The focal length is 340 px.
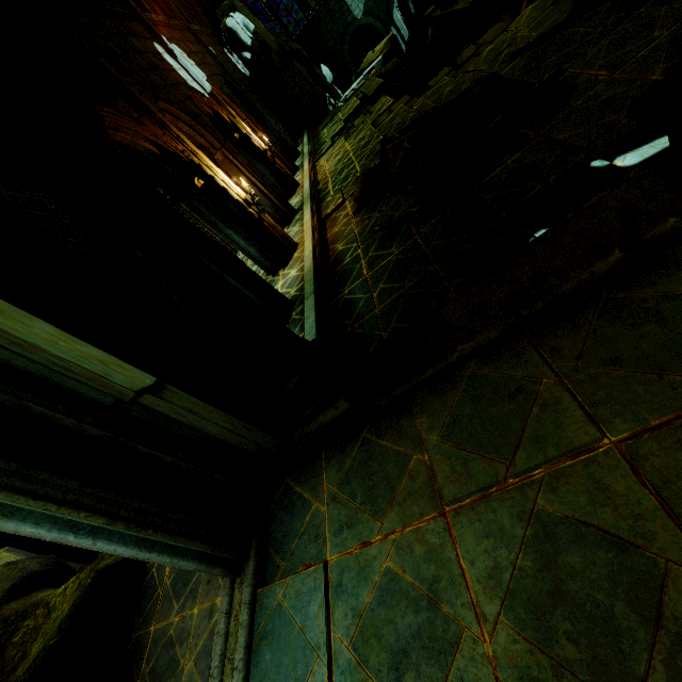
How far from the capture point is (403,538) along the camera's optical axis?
244 cm

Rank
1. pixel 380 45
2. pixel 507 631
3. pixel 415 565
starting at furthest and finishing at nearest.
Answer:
pixel 380 45 > pixel 415 565 > pixel 507 631

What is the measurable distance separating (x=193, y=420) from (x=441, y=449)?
2.11 meters

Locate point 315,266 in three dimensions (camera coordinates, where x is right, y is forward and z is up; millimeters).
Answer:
(-565, 7691, 1670)

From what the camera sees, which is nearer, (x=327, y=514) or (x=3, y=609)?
(x=327, y=514)

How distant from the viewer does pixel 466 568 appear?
81.6 inches

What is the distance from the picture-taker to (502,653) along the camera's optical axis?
1.75 meters

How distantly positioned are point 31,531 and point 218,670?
1.85 m

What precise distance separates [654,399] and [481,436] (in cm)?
98

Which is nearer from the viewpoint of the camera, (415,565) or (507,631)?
(507,631)

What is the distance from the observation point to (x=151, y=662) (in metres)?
4.29

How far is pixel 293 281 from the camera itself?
8.38m

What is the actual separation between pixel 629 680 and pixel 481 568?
0.70m

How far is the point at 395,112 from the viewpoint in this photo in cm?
1134

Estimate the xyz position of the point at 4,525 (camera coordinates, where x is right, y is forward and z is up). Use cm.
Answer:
(-222, 226, -122)

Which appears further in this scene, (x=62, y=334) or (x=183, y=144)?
(x=183, y=144)

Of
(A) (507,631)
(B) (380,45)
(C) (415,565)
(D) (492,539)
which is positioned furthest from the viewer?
(B) (380,45)

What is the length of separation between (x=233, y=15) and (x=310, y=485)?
27.0 metres

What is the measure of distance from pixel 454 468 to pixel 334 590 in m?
1.31

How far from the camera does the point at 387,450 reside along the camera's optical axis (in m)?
2.97

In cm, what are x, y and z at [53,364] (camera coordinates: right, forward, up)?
(-208, 247, -17)

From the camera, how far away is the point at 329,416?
3166 millimetres

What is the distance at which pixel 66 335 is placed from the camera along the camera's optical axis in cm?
232
